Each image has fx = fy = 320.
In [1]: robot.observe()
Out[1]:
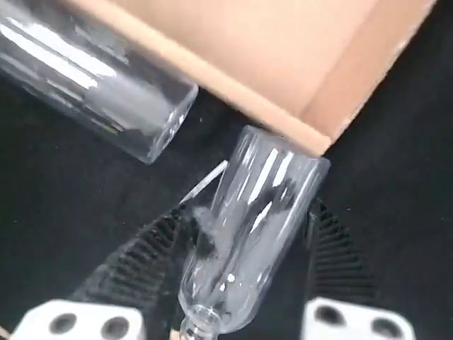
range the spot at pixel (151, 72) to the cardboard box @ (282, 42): 70 millimeters
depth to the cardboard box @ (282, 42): 155 millimeters
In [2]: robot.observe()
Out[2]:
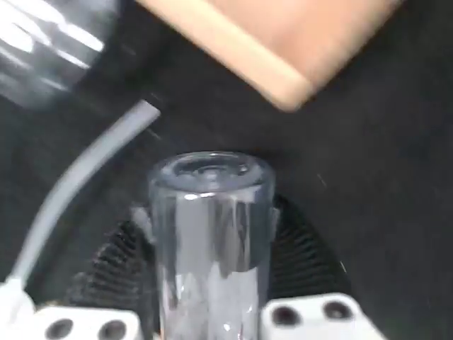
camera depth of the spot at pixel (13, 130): 122 millimeters
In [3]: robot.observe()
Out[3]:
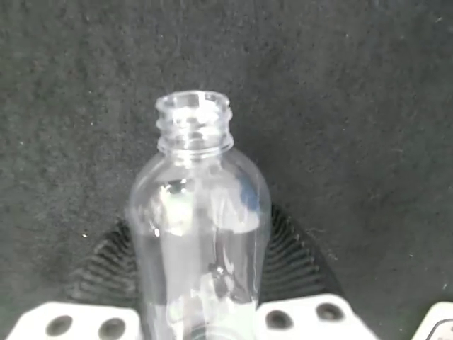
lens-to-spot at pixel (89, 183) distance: 135 millimeters
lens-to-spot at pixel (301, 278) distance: 88 millimeters
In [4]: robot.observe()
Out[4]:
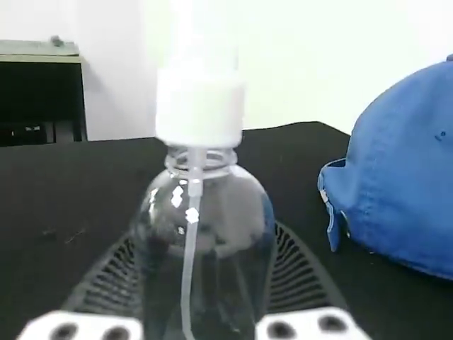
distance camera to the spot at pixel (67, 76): 1680 millimeters
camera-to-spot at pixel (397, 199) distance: 189 millimeters
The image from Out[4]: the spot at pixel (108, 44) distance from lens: 1688 millimeters
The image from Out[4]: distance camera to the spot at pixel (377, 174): 199 millimeters
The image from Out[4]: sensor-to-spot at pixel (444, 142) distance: 187 millimeters
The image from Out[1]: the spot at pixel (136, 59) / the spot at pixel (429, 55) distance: 143 millimeters
